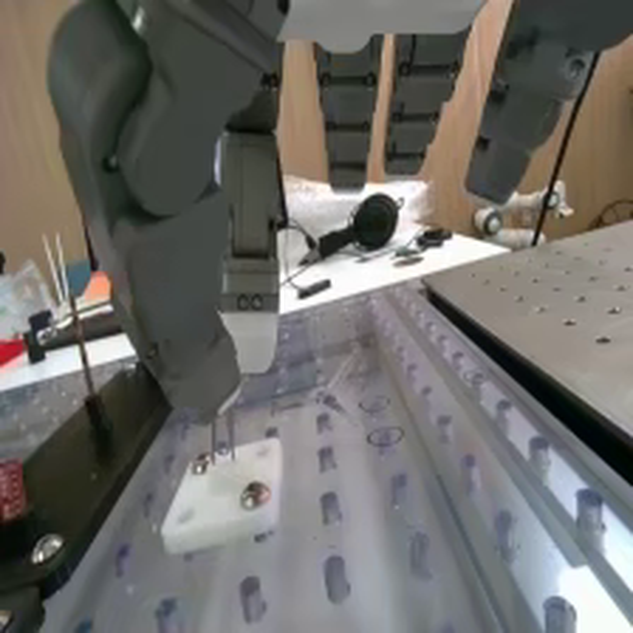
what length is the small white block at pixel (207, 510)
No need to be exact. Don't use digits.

Four centimetres

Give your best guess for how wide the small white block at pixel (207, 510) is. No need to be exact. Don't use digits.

Three centimetres

